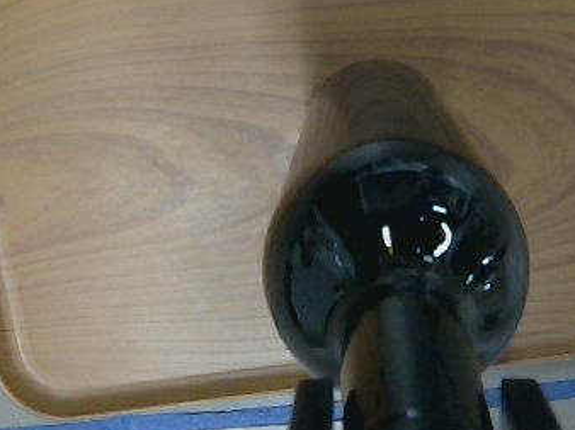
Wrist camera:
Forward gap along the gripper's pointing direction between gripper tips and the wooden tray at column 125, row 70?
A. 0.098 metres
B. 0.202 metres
B
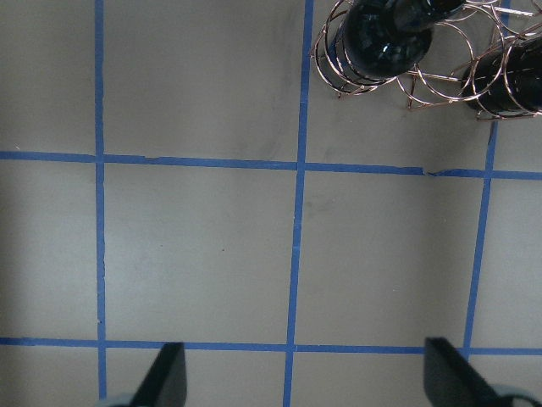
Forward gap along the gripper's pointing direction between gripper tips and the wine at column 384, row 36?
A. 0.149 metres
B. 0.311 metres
A
